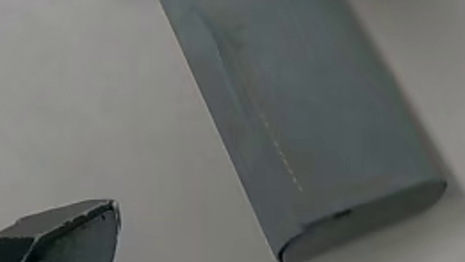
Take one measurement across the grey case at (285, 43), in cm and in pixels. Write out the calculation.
True size ≈ 5.8 cm
Endpoints: (198, 83), (351, 14)
Size in the image = sqrt((351 - 198)^2 + (83 - 14)^2) = 168 px
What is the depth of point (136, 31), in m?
0.266
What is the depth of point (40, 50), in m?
0.260
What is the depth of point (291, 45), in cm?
23.4
